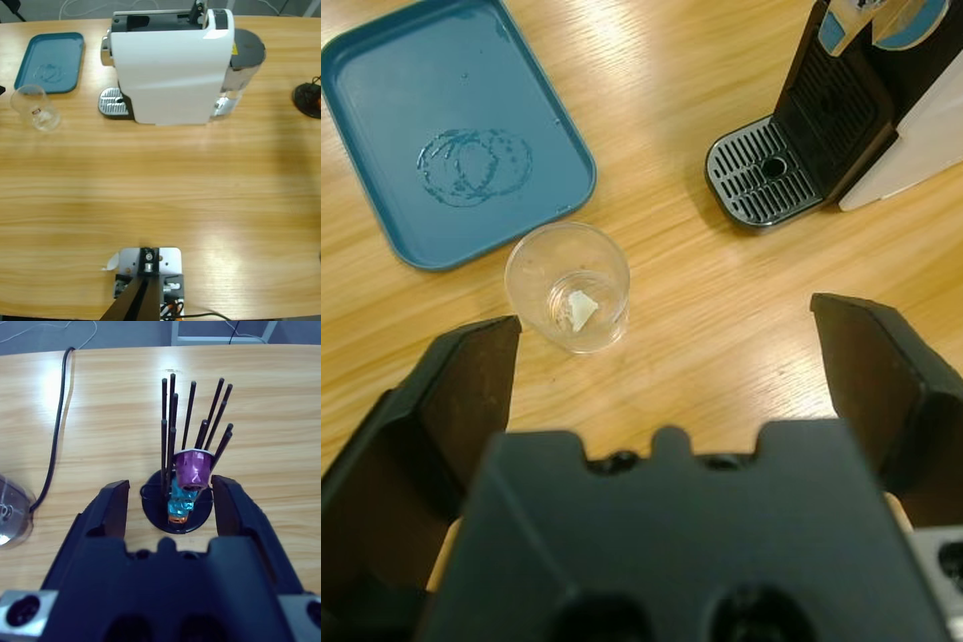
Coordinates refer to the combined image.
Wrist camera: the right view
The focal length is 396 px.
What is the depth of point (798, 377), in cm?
31.6
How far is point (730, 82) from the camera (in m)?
0.36
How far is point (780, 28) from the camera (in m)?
0.37
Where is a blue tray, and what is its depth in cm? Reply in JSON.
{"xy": [452, 128], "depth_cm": 33.0}
